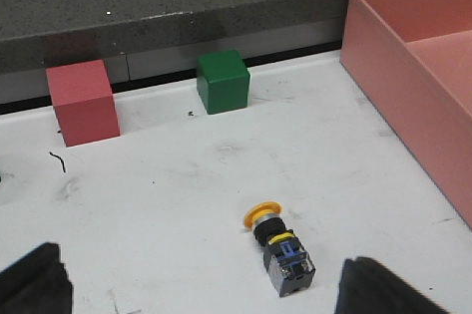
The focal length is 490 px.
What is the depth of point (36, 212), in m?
0.465
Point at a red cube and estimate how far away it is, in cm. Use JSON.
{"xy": [83, 101], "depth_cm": 48.0}
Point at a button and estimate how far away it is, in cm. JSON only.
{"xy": [279, 247], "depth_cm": 40.6}
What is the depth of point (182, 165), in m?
0.507
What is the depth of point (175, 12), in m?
0.521
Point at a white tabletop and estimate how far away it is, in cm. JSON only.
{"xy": [174, 195], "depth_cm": 48.1}
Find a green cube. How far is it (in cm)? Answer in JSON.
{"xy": [222, 82], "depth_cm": 52.4}
